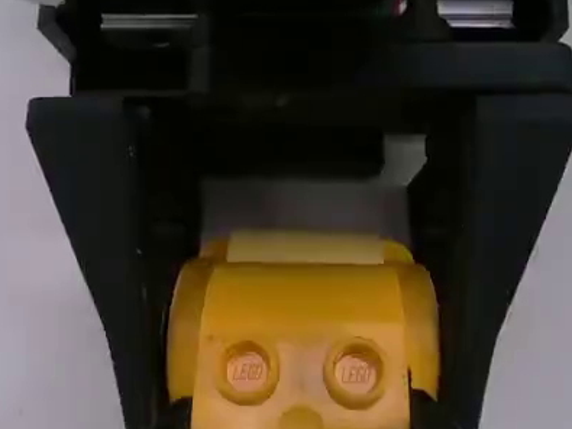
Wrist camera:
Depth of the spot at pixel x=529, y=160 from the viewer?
3.8 inches.
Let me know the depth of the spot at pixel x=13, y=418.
5.5 inches.
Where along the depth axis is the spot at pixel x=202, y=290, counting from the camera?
4.1 inches.
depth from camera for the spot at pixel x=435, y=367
4.0 inches.
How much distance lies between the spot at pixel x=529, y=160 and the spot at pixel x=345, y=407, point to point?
2.0 inches.
